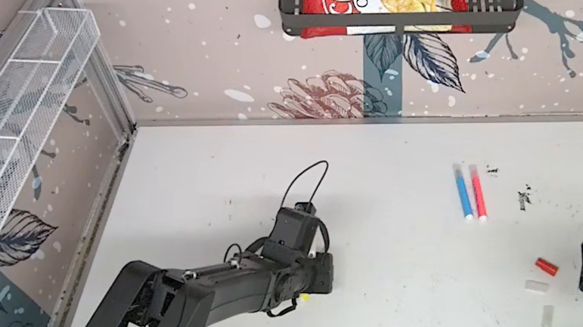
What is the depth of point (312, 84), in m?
1.21
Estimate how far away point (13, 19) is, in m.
0.89
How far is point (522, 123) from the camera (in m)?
1.28
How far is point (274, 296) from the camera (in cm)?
71.5
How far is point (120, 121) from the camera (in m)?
1.24
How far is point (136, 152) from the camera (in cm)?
122.1
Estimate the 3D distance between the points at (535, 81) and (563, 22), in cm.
15.3
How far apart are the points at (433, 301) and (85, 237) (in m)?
0.70
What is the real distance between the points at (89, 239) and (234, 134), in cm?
36.7
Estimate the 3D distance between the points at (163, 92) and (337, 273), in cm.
58.4
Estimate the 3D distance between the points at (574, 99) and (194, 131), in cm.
85.5
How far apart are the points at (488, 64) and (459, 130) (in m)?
0.17
